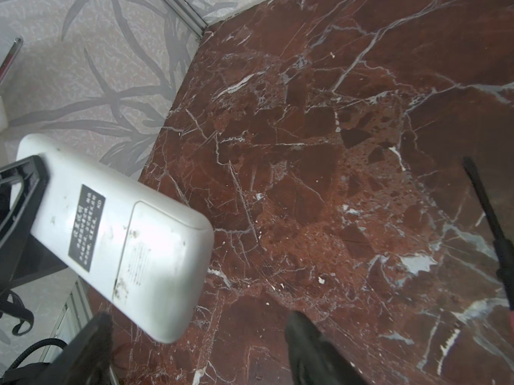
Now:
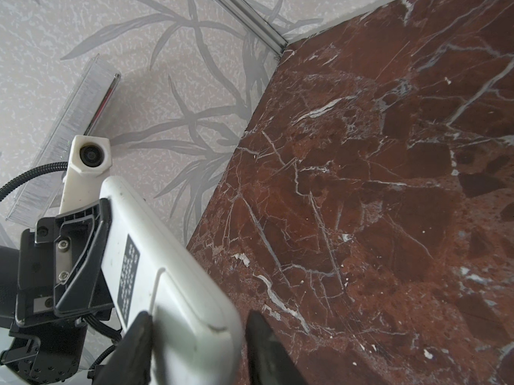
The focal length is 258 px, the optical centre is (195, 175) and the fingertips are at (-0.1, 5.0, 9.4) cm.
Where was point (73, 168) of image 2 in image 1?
out of view
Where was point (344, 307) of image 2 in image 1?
[258, 257]
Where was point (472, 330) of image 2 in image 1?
[351, 253]
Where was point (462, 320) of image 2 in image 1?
[344, 247]
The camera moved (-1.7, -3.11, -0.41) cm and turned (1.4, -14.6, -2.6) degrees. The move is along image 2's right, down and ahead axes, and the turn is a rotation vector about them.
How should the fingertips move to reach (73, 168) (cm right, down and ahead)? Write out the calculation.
In image 1: out of view, so can't triangulate
Estimated depth ≈ 23.1 cm
Right of the camera = (x - centre x) · depth / focal length = (73 - 195) · 23.1 / 258 = -10.9 cm
Down from the camera = (y - centre y) · depth / focal length = (168 - 175) · 23.1 / 258 = -0.6 cm
Offset = (right, down, depth) - fingertips = (-10.9, -0.6, 23.1) - (-0.1, 5.0, 9.4) = (-10.8, -5.6, 13.7) cm
Would the fingertips close on that exact spot? no
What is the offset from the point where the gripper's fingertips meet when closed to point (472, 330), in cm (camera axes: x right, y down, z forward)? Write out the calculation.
In image 1: (351, 253)
Lens distortion: small, but non-square pixels can throw off triangulation
Estimated depth ≈ 20.1 cm
Right of the camera ≈ 21.7 cm
Down from the camera ≈ 11.3 cm
Offset = (right, down, depth) - fingertips = (21.7, 11.3, 20.1) - (-0.1, 5.0, 9.4) = (21.8, 6.3, 10.7) cm
Would the fingertips close on that exact spot? no
